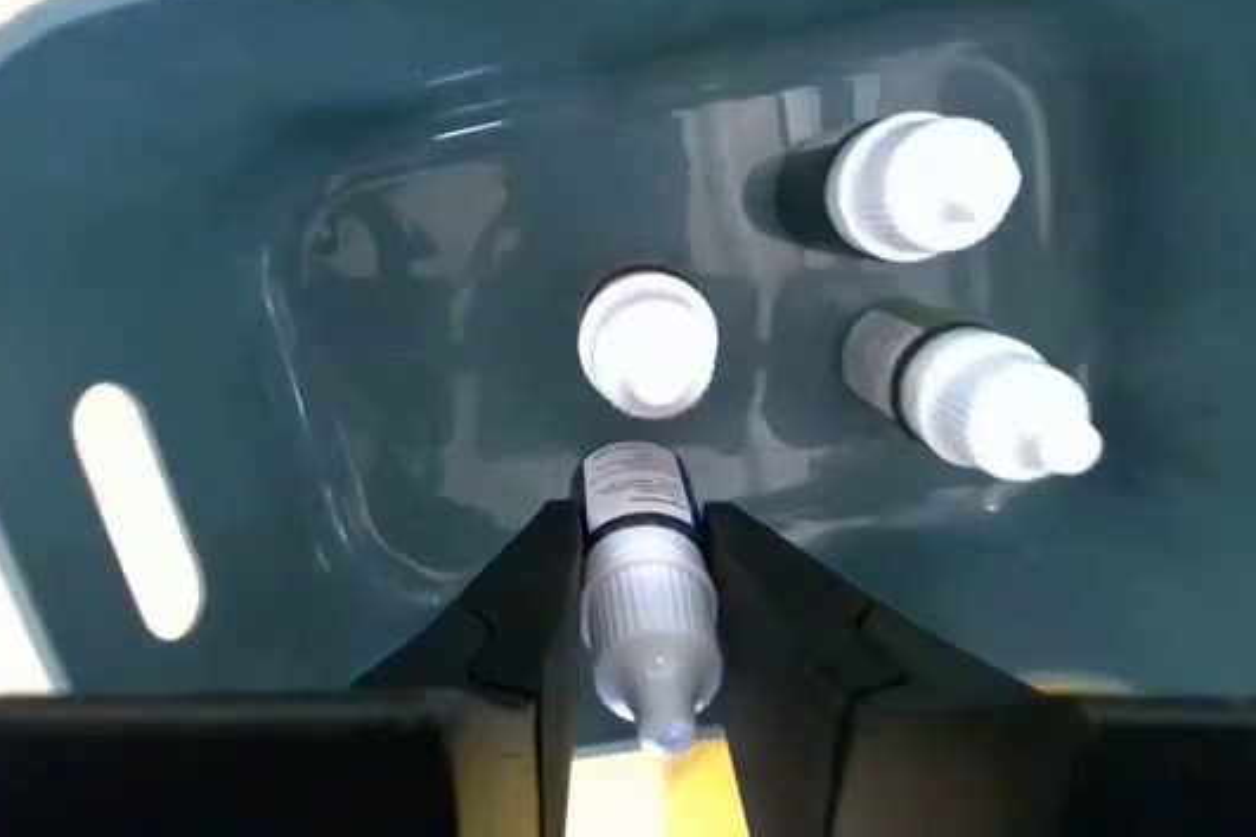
Is the small white bottle at 959,379 small enough across to fit a 4 cm opening?
Answer:
Yes.
Estimate depth: the small white-capped bottle at 649,587. Roughly is fine.
Answer:
9 cm.
Tell me the distance from the viewpoint to the small white bottle at 959,379. Roughly is fine.
Answer:
9 cm.
